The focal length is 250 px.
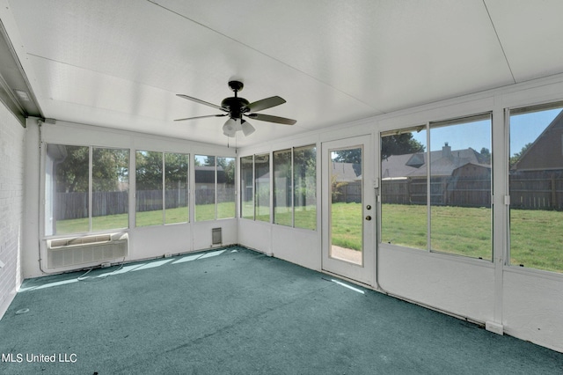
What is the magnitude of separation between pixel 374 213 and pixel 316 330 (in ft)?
6.03

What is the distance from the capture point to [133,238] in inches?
194

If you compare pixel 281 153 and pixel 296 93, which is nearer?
pixel 296 93

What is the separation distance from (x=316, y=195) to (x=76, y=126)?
14.4 ft

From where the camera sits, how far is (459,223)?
2947 mm

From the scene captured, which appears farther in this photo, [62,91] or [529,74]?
[62,91]

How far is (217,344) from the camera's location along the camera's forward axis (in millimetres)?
2344

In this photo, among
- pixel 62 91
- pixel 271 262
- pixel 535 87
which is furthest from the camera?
pixel 271 262

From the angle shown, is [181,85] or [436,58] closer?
[436,58]

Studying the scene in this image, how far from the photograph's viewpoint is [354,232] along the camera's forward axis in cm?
400

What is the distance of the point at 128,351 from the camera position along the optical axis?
2.24 meters

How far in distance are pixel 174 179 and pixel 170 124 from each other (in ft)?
5.13

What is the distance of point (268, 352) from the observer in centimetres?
223

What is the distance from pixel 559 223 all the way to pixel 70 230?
666cm

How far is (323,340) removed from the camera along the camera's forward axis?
2.42 meters

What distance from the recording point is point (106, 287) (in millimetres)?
3666

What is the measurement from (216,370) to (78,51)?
9.11 feet

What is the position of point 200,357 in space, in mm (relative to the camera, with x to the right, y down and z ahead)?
(-701, 1467, 2158)

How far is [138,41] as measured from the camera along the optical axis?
1.87 metres

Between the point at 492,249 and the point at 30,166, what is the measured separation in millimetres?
6468

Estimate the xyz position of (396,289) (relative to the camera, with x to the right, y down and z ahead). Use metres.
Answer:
(1.56, 1.38, 3.39)

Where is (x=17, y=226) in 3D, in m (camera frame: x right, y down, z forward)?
(-3.78, 0.56, 3.58)

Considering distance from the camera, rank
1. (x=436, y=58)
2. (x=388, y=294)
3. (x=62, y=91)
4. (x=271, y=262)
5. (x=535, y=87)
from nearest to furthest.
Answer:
(x=436, y=58) < (x=535, y=87) < (x=62, y=91) < (x=388, y=294) < (x=271, y=262)
